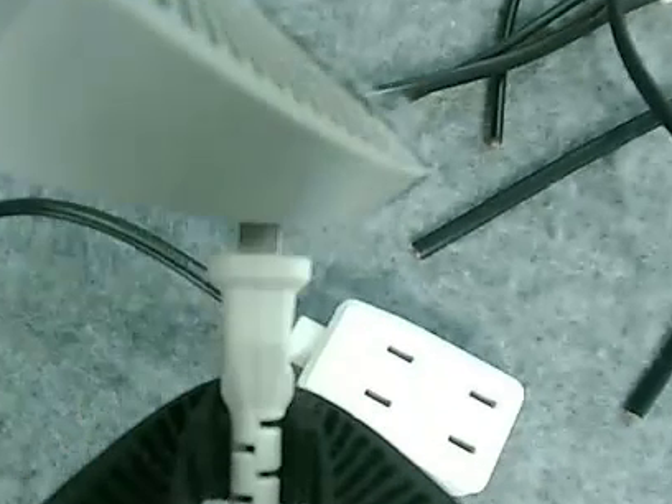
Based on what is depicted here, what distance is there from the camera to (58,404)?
18.4 cm

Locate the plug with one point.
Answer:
[256, 351]

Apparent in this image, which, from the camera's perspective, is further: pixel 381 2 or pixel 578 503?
pixel 381 2

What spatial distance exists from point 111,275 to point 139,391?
31 mm

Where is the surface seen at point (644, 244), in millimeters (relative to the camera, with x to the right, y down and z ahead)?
(81, -2, 199)

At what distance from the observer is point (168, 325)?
0.190 meters

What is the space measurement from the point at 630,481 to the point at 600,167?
8.2 cm

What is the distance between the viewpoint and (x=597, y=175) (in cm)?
20.3

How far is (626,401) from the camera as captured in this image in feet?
0.626

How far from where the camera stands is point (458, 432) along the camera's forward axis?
168 mm

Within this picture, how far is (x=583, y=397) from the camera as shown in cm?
19.1

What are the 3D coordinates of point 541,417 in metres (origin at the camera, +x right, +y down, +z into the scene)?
(0.052, 0.042, 0.189)

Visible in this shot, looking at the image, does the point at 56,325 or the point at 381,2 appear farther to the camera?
the point at 381,2

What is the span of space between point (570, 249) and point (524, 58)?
0.052 metres

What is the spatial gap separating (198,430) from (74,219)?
0.346 ft

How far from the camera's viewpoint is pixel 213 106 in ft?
0.239

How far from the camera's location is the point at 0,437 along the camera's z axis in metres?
0.182
